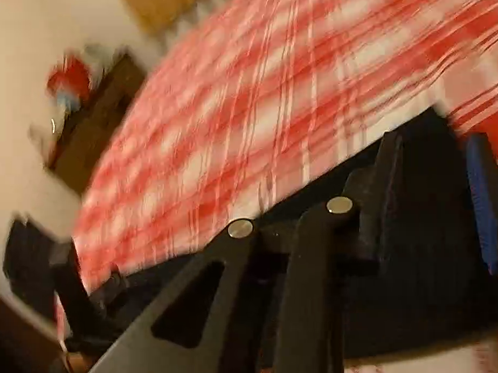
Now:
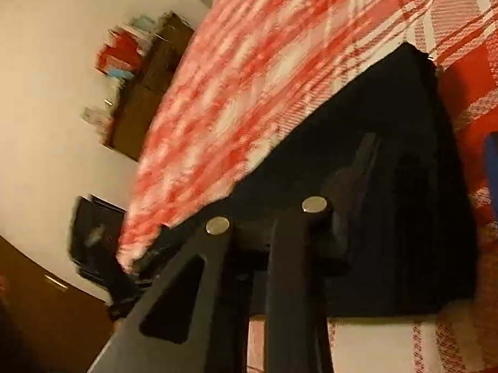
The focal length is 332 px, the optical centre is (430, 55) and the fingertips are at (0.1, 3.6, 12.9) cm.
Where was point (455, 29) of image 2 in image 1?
[469, 98]
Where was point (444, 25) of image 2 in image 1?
[457, 94]
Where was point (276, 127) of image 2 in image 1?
[266, 182]
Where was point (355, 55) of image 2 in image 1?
[360, 119]
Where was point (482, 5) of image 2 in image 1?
[492, 79]
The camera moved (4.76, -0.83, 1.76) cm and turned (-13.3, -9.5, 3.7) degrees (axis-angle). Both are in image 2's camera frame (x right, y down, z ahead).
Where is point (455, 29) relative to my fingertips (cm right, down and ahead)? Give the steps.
Match in image 1: (469, 98)
Lens distortion: small
Without the rotation = (469, 98) rotated by (13.3, 9.5, -3.7) degrees = (527, 16)
Shift in x = 527 − 455 = 72 px
Pixels from centre = 527 − 430 = 97 px
Depth = (focal length × move right − pixels from centre × move ahead) / shift = (332 × 4.76 − 97 × 1.76) / 72 = (1580.32 − 170.72) / 72 = 1409.6 / 72 = 19.6 cm
Right of the camera = (x − centre x) × depth / focal length = (455 − 430) × 19.6 / 332 = 1.5 cm
Down from the camera = (y − centre y) × depth / focal length = (29 − 55) × 19.6 / 332 = -1.5 cm
From the fingertips = (right, down, depth) − fingertips = (1.5, -1.5, 19.6) − (0.1, 3.6, 12.9) = (1.4, -5.1, 6.7) cm
Between the fingers? no
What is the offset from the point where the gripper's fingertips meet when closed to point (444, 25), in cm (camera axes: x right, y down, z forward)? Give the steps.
Match in image 1: (457, 94)
Lens distortion: small
Without the rotation = (457, 94) rotated by (13.3, 9.5, -3.7) degrees = (514, 13)
Shift in x = 514 − 444 = 70 px
Pixels from centre = 514 − 430 = 84 px
Depth = (focal length × move right − pixels from centre × move ahead) / shift = (332 × 4.76 − 84 × 1.76) / 70 = (1580.32 − 147.84) / 70 = 1432.48 / 70 = 20.5 cm
Right of the camera = (x − centre x) × depth / focal length = (444 − 430) × 20.5 / 332 = 0.9 cm
Down from the camera = (y − centre y) × depth / focal length = (25 − 55) × 20.5 / 332 = -1.9 cm
From the fingertips = (right, down, depth) − fingertips = (0.9, -1.9, 20.5) − (0.1, 3.6, 12.9) = (0.8, -5.5, 7.6) cm
Between the fingers? no
